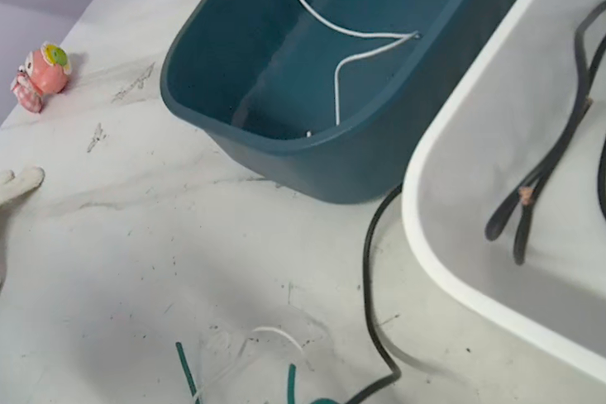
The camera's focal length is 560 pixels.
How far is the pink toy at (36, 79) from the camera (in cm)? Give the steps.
Actual size ≈ 6.1 cm
Edges: (17, 98), (66, 53)
Apparent size = sqrt((66 - 17)^2 + (98 - 53)^2) = 67 px
Depth = focal length * actual size / apparent size = 560 * 6.1 / 67 = 51.0 cm
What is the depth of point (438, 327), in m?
0.241
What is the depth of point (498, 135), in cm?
22.4
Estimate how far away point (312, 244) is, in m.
0.297
